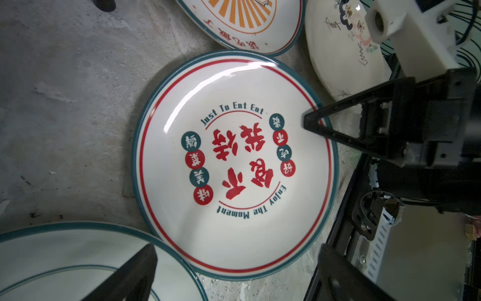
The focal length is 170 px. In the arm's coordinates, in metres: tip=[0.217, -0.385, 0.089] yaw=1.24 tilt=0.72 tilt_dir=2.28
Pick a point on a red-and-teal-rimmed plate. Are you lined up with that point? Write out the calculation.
Red-and-teal-rimmed plate: at (234, 176)
Where the gripper would land if lowered straight down: (205, 223)
Offset right in the picture: about 0.028 m
Offset up in the picture: about 0.040 m
Picture right, in the arm's axes = (cos(yaw), sin(yaw)) = (cos(1.24), sin(1.24)) = (0.325, 0.946)
Picture up, in the arm's axes = (-sin(yaw), cos(yaw)) = (-0.946, 0.325)
Move = offset right * picture right + offset up * picture up = 0.028 * (0.325, 0.946) + 0.040 * (-0.946, 0.325) = (-0.029, 0.039) m
Goal = tip + move = (0.217, -0.385) + (-0.029, 0.039) = (0.188, -0.346) m
Length of the move = sqrt((-0.029)^2 + 0.039^2) = 0.049 m
Lined up (within 0.02 m)? 0.049 >= 0.02, so no
